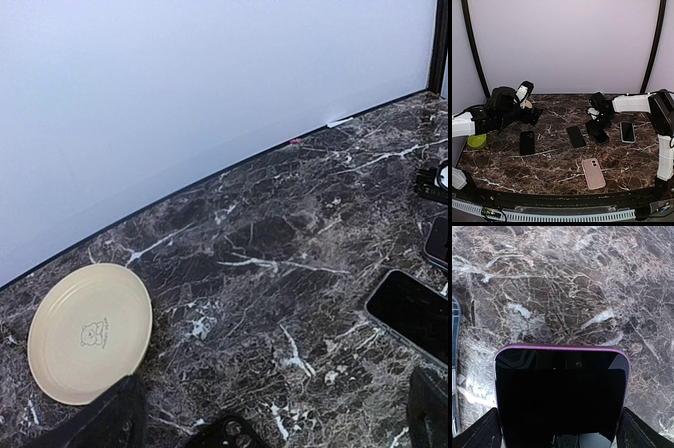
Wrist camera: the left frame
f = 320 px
**how far the cream plate located at (90, 332) from gripper fingers
Reply in plain English.**
From the end effector fingertips to the cream plate located at (90, 332) it is 36.8 centimetres.

